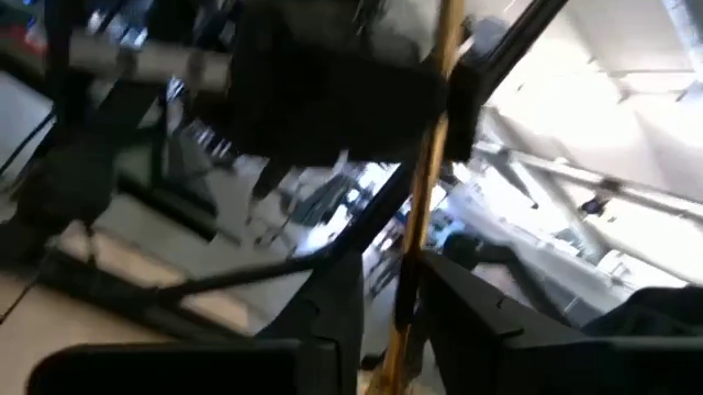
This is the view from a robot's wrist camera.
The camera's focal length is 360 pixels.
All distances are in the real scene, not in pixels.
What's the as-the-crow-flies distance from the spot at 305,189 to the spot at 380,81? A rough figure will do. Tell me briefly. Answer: ~3754 millimetres
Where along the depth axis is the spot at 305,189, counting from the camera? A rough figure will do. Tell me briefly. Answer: About 3811 millimetres from the camera.
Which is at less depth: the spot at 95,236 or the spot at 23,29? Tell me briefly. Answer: The spot at 95,236, it seems.
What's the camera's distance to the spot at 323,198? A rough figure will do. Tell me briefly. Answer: Looks like 3744 millimetres.
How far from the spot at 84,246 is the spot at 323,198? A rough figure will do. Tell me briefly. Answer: Roughly 3228 millimetres in a straight line.
